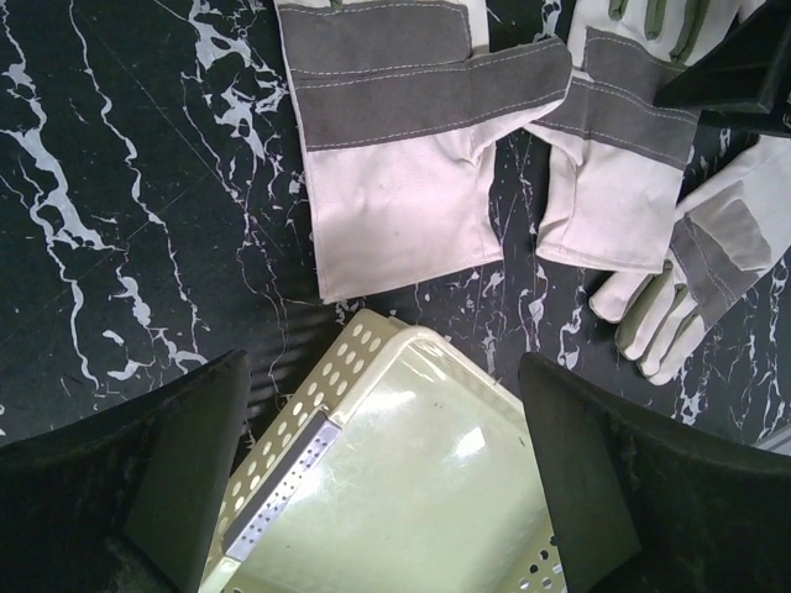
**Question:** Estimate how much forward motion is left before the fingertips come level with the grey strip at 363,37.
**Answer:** 20.2cm

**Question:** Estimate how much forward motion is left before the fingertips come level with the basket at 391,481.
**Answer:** 4.5cm

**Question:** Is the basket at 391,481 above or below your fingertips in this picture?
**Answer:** below

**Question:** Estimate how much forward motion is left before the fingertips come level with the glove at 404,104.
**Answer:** 18.7cm

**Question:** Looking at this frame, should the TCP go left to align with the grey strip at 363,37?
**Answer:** yes

